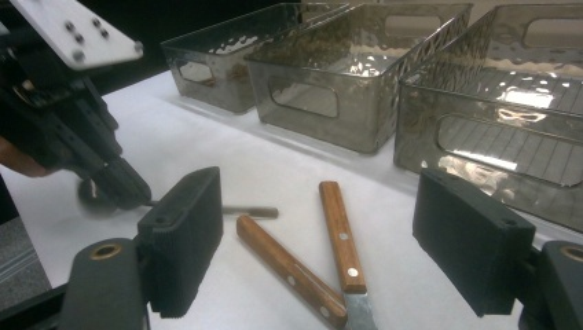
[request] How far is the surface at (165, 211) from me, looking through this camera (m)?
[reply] 0.070 m
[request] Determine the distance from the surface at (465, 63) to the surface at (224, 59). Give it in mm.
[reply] 265 mm
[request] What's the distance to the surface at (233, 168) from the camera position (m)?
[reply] 0.290 m
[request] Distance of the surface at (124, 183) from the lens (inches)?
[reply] 9.1 in
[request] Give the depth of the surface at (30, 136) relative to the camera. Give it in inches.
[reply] 7.4 in
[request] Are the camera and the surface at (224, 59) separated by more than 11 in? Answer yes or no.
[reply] Yes
